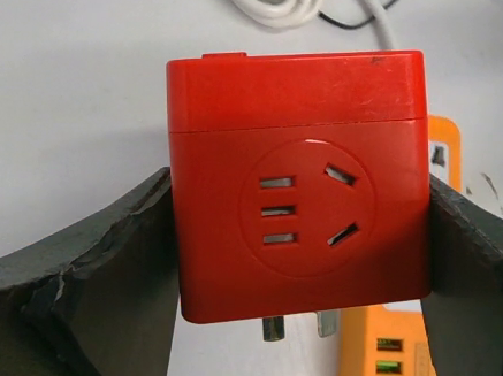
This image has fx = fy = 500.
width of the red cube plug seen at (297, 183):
58mm.
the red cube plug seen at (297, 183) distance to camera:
112mm.
